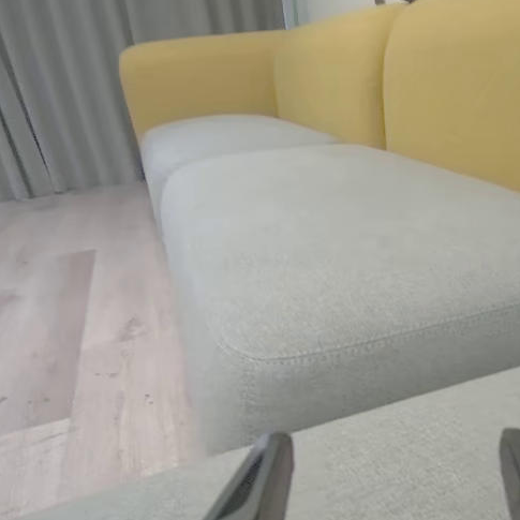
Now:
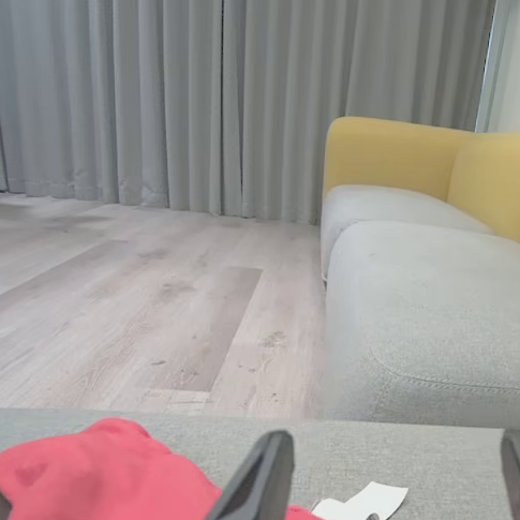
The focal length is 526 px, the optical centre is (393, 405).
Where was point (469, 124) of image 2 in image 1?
[277, 21]
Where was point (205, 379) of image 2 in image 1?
[60, 402]
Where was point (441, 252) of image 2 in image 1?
[279, 181]
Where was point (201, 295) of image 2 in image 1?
[29, 302]
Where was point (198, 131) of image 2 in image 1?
out of view
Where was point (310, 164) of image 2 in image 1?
[113, 112]
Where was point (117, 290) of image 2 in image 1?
out of view
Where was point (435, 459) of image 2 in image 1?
[317, 507]
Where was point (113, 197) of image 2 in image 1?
out of view
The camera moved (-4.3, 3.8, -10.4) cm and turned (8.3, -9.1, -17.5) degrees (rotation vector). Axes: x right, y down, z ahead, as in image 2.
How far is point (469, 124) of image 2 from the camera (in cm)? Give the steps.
In image 1: (277, 21)
Lens distortion: too large to triangulate
Estimated depth ≈ 329.4 cm
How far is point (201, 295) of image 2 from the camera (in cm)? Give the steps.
In image 1: (29, 302)
Lens distortion: too large to triangulate
Estimated depth ≈ 178.1 cm
